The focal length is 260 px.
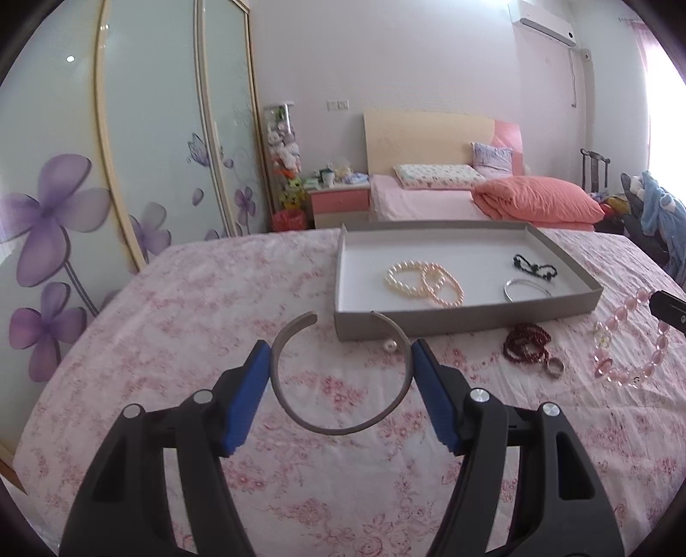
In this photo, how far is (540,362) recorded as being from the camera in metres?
0.18

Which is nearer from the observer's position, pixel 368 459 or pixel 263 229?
pixel 368 459

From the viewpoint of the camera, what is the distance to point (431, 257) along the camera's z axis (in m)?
0.35

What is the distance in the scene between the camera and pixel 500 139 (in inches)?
70.95

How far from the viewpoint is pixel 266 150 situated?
2.03 metres

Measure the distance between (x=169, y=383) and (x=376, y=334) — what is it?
207 millimetres

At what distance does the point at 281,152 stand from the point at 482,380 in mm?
2091

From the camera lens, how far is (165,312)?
0.972 ft

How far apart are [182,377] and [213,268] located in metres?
0.22

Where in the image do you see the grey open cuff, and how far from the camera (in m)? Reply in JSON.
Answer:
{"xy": [338, 377], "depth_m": 0.206}

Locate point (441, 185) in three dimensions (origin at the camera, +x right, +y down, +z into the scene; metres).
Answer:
(0.696, -0.658, 1.671)

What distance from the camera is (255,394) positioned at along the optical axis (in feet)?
0.29

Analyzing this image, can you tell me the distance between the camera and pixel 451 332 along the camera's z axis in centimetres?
22.9

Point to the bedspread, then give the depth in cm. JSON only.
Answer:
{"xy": [180, 326], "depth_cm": 27.2}

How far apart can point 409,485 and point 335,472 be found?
0.05m

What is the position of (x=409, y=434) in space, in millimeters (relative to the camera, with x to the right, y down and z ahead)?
(47, 108, 157)

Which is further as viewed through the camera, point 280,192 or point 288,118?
point 280,192

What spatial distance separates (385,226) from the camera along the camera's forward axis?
393 millimetres

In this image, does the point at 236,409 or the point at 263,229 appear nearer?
the point at 236,409
